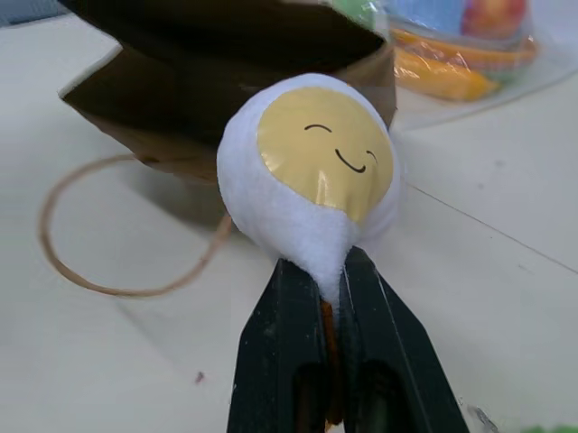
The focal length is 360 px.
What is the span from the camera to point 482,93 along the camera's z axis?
0.394m

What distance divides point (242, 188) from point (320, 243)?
0.029 m

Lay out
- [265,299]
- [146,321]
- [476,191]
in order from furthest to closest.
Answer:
[476,191] > [146,321] > [265,299]

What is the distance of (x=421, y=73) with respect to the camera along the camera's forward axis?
0.400m

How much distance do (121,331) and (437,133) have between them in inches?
13.18

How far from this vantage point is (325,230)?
76 mm

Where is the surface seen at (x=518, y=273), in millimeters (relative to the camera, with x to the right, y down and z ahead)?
(162, 40, 242)

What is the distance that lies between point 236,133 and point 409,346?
7.1 centimetres

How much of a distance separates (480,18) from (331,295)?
1.449 feet

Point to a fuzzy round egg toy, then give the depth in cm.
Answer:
(310, 180), 8.3 cm

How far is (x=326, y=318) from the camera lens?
72mm

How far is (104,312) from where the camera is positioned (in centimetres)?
21.1

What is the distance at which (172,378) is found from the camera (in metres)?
0.190

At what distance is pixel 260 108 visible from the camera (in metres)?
0.102

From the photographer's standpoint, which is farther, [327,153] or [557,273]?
[557,273]

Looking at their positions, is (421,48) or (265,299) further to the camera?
(421,48)

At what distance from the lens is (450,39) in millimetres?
391

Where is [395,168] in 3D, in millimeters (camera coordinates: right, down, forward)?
(36, -15, 114)
